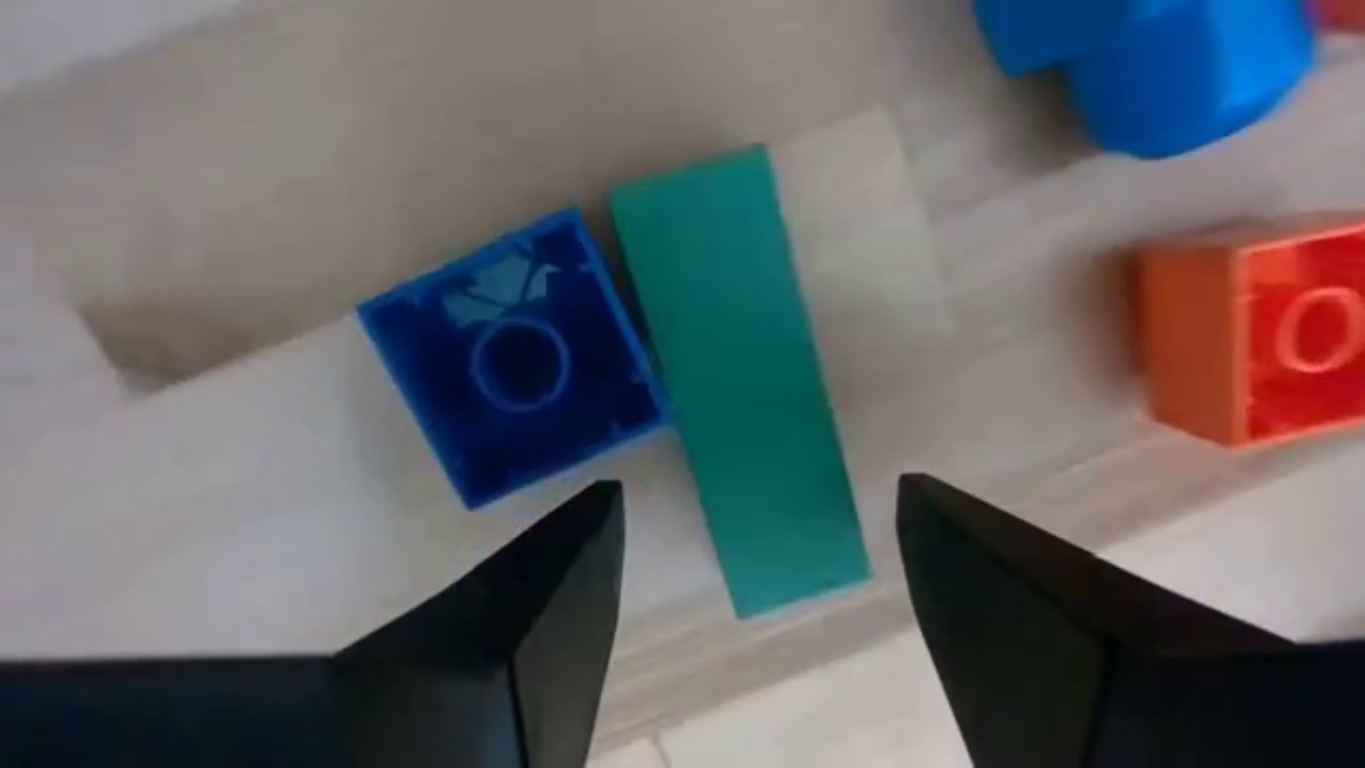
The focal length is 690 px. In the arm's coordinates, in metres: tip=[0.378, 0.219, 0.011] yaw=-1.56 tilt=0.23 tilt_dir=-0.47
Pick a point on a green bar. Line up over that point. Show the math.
Green bar: pixel (734, 385)
Going straight down, the gripper lands at: (751, 504)
Offset right in the picture ≈ -0.004 m
Offset up in the picture ≈ 0.019 m
Picture right, in the arm's axes = (cos(yaw), sin(yaw)) = (cos(-1.56), sin(-1.56)) = (0.011, -1.000)
Picture up, in the arm's axes = (-sin(yaw), cos(yaw)) = (1.000, 0.011)
Move = offset right × picture right + offset up × picture up = -0.004 × (0.011, -1.000) + 0.019 × (1.000, 0.011) = (0.019, 0.004) m
Goal = tip + move = (0.378, 0.219) + (0.019, 0.004) = (0.397, 0.223) m
Distance to move = √(0.019² + 0.004²) = 0.019 m
Lined up to begin with (within 0.02 m)? 0.019 < 0.02, so yes
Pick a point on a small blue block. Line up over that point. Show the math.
Small blue block: pixel (512, 374)
Going straight down, the gripper lands at: (751, 504)
Offset right in the picture ≈ -0.036 m
Offset up in the picture ≈ 0.020 m
Picture right, in the arm's axes = (cos(yaw), sin(yaw)) = (cos(-1.56), sin(-1.56)) = (0.011, -1.000)
Picture up, in the arm's axes = (-sin(yaw), cos(yaw)) = (1.000, 0.011)
Move = offset right × picture right + offset up × picture up = -0.036 × (0.011, -1.000) + 0.020 × (1.000, 0.011) = (0.020, 0.036) m
Goal = tip + move = (0.378, 0.219) + (0.020, 0.036) = (0.398, 0.255) m
Distance to move = √(0.020² + 0.036²) = 0.041 m
Lined up to begin with (within 0.02 m)? 0.041 ≥ 0.02, so no
